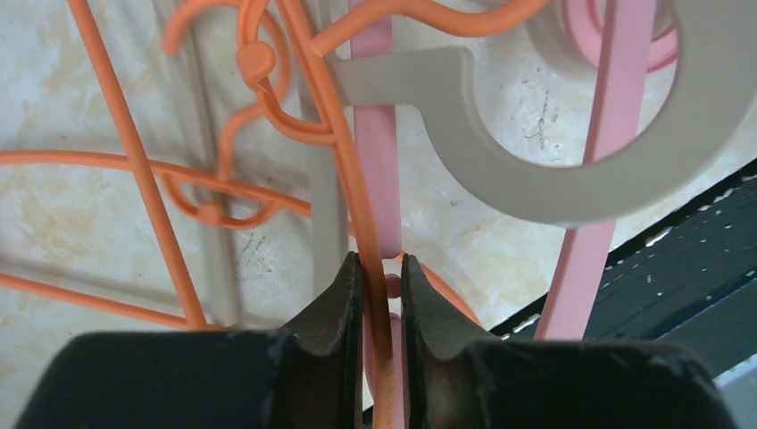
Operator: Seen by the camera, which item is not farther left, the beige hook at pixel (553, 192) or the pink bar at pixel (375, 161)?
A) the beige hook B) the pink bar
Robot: A) the beige hook
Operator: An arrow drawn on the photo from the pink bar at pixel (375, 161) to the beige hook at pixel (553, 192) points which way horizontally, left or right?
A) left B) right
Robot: B) right
